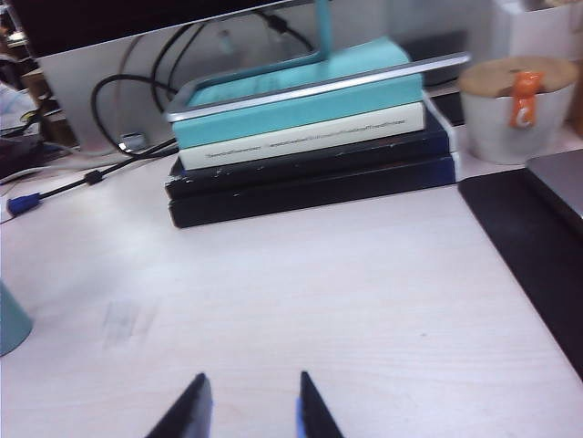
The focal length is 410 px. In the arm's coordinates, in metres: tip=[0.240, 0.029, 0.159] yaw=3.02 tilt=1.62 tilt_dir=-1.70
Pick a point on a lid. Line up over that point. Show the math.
Lid: pixel (488, 79)
Going straight down, the gripper lands: below the picture
Error right in the picture ≈ 0.180 m
Error up in the picture ≈ 0.348 m
Picture right, in the arm's axes = (cos(yaw), sin(yaw)) = (cos(3.02), sin(3.02)) = (-0.993, 0.121)
Picture up, in the arm's axes = (-sin(yaw), cos(yaw)) = (-0.121, -0.993)
Move = error right · picture right + error up · picture up = 0.180 · (-0.993, 0.121) + 0.348 · (-0.121, -0.993) = (-0.221, -0.324) m
Goal = tip + move = (0.240, 0.029) + (-0.221, -0.324) = (0.019, -0.295) m
Length of the move = √((-0.221)² + (-0.324)²) = 0.392 m
Lined up to begin with (within 0.02 m)? 0.392 ≥ 0.02, so no
